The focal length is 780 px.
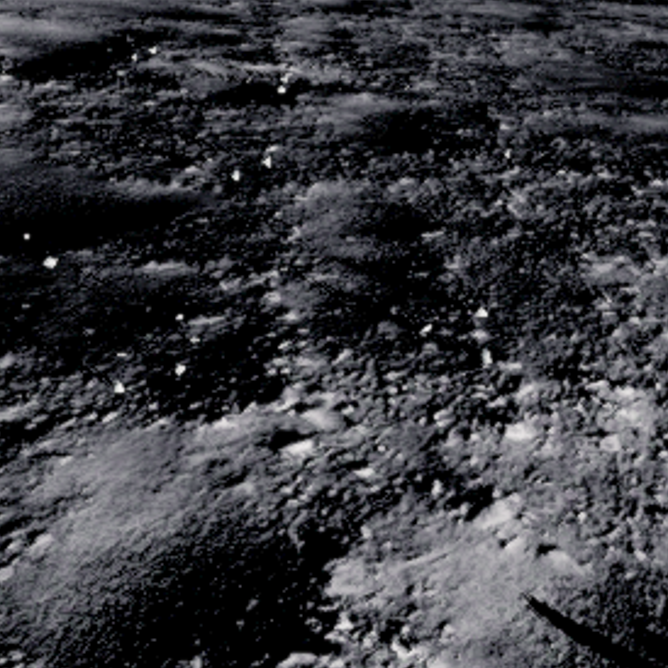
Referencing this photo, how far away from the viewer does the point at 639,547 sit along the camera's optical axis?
2002mm

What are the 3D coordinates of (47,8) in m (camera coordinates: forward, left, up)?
(5.94, 2.13, 2.34)

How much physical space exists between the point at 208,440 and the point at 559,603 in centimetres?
96

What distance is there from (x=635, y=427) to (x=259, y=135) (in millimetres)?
2771

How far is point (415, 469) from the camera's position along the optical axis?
6.85 feet

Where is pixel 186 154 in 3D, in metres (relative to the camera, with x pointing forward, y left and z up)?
(4.01, 0.76, 0.86)

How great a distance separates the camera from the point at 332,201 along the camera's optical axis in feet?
12.2

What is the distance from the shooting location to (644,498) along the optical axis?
2.17m

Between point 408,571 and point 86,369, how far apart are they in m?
1.10

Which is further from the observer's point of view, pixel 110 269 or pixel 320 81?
pixel 320 81

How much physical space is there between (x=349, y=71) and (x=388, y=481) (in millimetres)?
4607

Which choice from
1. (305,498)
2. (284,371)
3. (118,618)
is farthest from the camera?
(284,371)

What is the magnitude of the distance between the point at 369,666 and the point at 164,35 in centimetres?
537

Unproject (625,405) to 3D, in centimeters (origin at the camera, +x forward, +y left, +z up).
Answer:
(253, -89, -24)

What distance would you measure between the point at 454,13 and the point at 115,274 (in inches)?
288

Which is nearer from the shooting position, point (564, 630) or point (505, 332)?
point (564, 630)

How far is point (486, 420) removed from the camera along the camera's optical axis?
91.5 inches

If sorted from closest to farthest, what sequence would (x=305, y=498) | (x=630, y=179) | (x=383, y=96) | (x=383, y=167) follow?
(x=305, y=498) → (x=383, y=167) → (x=630, y=179) → (x=383, y=96)

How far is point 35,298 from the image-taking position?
253cm

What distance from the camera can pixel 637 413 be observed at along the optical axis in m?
2.51

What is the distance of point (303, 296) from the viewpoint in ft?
9.29

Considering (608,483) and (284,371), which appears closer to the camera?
(608,483)

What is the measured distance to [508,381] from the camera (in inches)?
99.3
